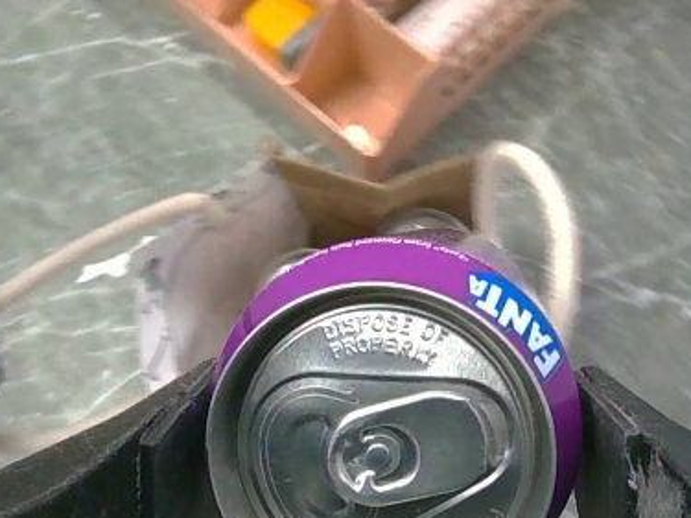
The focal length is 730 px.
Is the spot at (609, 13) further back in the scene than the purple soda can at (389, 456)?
yes
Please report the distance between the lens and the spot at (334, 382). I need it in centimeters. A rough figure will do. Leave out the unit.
11
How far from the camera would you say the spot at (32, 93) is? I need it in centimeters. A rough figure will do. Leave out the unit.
58
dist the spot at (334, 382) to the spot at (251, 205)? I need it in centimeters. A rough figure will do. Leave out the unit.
30
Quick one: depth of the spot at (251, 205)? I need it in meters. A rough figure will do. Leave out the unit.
0.40
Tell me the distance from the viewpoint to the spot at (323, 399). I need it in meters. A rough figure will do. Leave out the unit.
0.11
